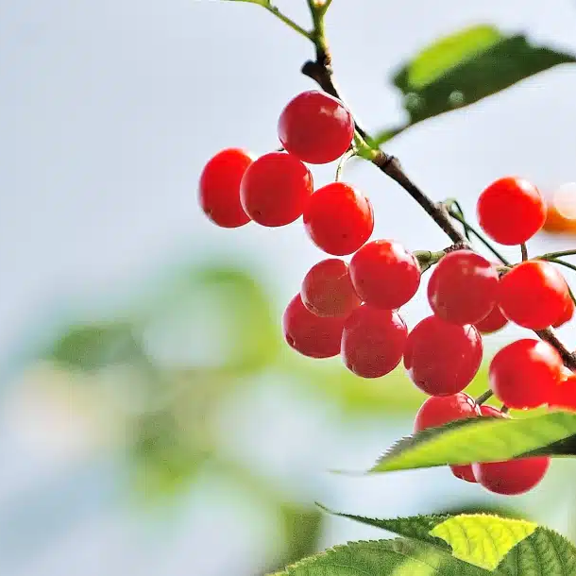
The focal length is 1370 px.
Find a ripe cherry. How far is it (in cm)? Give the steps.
Pixel: (441, 356)
Endpoints: (404, 366), (480, 344)
Apparent span = √((480 − 404)² + (366 − 344)²) = 79 px
Actual span ≈ 1.3 cm
Distance = focal length × actual span ÷ apparent span = 1370 × 1.3 ÷ 79 = 22.5 cm
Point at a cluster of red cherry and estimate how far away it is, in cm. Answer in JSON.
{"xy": [451, 288], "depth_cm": 21.1}
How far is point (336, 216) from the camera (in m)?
0.227
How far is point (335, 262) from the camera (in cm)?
23.1
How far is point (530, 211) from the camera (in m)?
0.232
